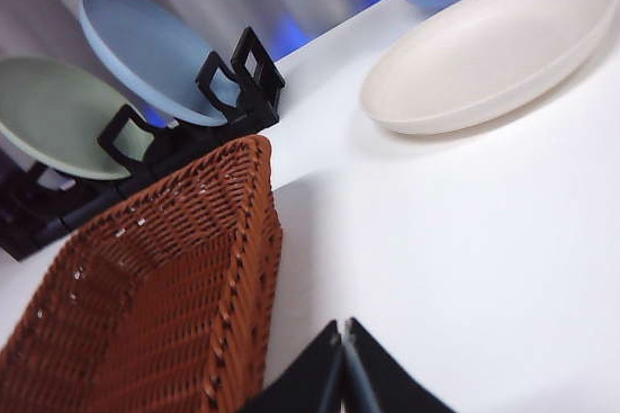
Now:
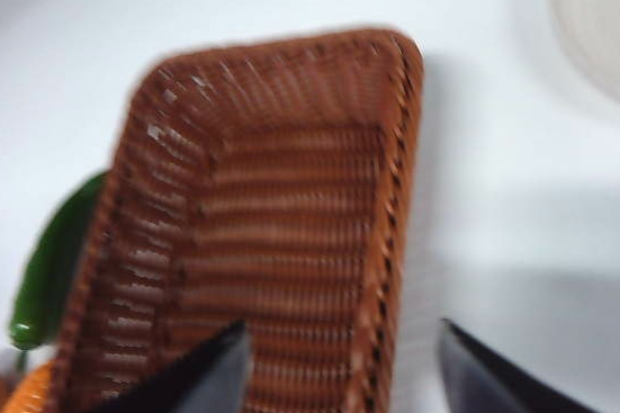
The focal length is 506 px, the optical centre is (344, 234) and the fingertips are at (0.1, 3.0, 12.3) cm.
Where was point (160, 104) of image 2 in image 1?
[83, 252]
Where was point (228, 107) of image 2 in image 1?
[141, 246]
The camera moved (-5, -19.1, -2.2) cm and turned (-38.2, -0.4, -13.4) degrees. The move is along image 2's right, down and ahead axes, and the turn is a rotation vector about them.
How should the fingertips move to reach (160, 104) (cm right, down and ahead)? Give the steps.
In image 1: (83, 252)
Lens distortion: small
Without the rotation = (83, 252) rotated by (38.2, 0.4, 13.4) degrees = (64, -222)
Shift in y = -222 - 104 = -326 px
Pixels from centre = -222 - 234 = -456 px
Depth = (focal length · move down - pixels from centre · move ahead) / shift = (506 · (-19.1) - (-456) · (-2.2)) / (-326) = (-9664.6 - 1003.2) / (-326) = -10667.8 / (-326) = 32.7 cm
Right of the camera = (x - centre x) · depth / focal length = (160 - 344) · 32.7 / 506 = -11.9 cm
Down from the camera = (y - centre y) · depth / focal length = (104 - 234) · 32.7 / 506 = -8.4 cm
Offset = (right, down, depth) - fingertips = (-11.9, -8.4, 32.7) - (0.1, 3.0, 12.3) = (-12.0, -11.4, 20.4) cm
Between the fingers? no
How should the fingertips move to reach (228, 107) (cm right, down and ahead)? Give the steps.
In image 1: (141, 246)
Lens distortion: small
Without the rotation = (141, 246) rotated by (38.2, 0.4, 13.4) degrees = (138, -211)
Shift in y = -211 - 107 = -318 px
Pixels from centre = -211 - 234 = -445 px
Depth = (focal length · move down - pixels from centre · move ahead) / shift = (506 · (-19.1) - (-445) · (-2.2)) / (-318) = (-9664.6 - 979) / (-318) = -10643.6 / (-318) = 33.5 cm
Right of the camera = (x - centre x) · depth / focal length = (228 - 344) · 33.5 / 506 = -7.7 cm
Down from the camera = (y - centre y) · depth / focal length = (107 - 234) · 33.5 / 506 = -8.4 cm
Offset = (right, down, depth) - fingertips = (-7.7, -8.4, 33.5) - (0.1, 3.0, 12.3) = (-7.8, -11.4, 21.2) cm
Between the fingers? no
